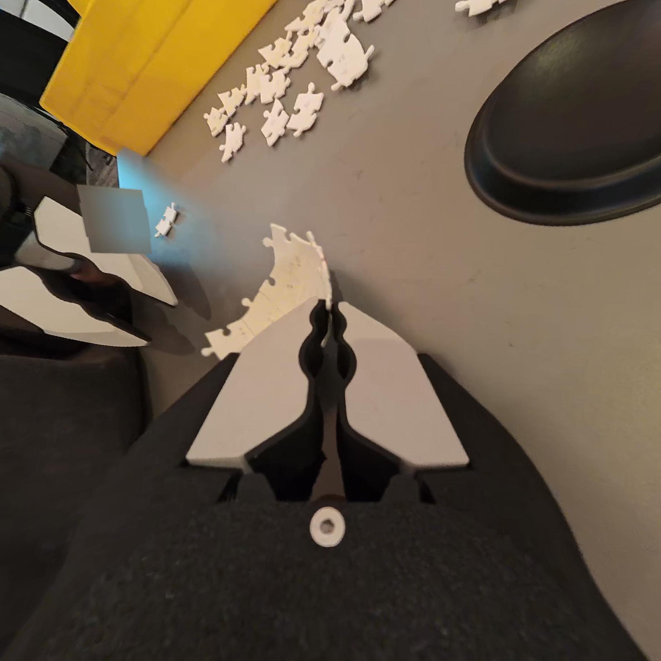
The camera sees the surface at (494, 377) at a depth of 11.8 cm.
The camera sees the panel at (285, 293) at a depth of 17.2 cm.
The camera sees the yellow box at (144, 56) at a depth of 28.8 cm.
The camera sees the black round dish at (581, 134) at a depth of 10.6 cm.
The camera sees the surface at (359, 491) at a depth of 14.0 cm.
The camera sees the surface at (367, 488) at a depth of 13.8 cm.
